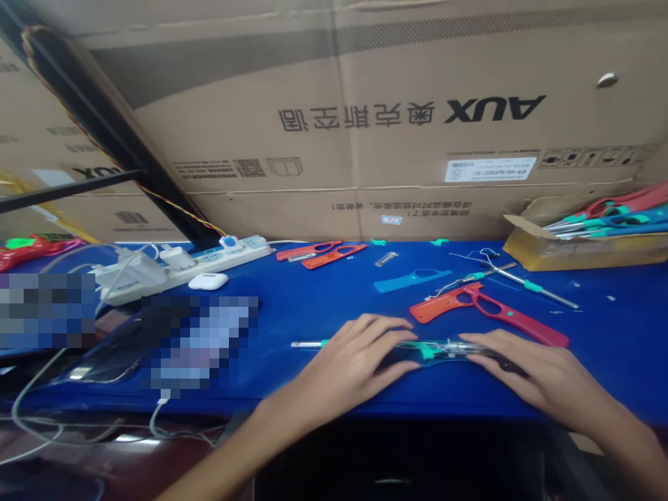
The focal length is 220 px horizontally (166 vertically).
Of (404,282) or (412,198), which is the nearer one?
(404,282)

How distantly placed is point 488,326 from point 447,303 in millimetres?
68

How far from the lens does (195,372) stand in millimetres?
318

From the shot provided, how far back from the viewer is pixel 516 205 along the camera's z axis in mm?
383

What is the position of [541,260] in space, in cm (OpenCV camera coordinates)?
(37.5, 2.4, 34.0)

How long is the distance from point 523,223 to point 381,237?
283 mm

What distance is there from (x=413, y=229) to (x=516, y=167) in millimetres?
236

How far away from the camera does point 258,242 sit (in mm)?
540

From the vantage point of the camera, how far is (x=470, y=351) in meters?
0.238

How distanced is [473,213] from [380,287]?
0.932 feet

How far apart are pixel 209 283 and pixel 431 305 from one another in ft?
1.299

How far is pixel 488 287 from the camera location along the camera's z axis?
356mm

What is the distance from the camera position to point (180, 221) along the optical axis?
1.872 ft

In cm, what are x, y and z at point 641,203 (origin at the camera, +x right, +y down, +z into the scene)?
(51.3, -10.4, 28.5)

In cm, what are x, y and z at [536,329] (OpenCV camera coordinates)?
(28.1, 14.5, 26.2)

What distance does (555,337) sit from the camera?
0.249m

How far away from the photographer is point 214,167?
0.462 metres

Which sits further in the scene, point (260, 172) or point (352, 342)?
point (260, 172)

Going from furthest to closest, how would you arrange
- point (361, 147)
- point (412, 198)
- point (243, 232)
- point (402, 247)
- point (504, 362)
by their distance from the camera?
point (243, 232) → point (402, 247) → point (412, 198) → point (361, 147) → point (504, 362)

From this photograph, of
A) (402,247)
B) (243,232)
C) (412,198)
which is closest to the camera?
(412,198)

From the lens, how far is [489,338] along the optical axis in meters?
0.209

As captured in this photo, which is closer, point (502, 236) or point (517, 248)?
point (517, 248)

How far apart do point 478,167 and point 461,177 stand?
32 mm
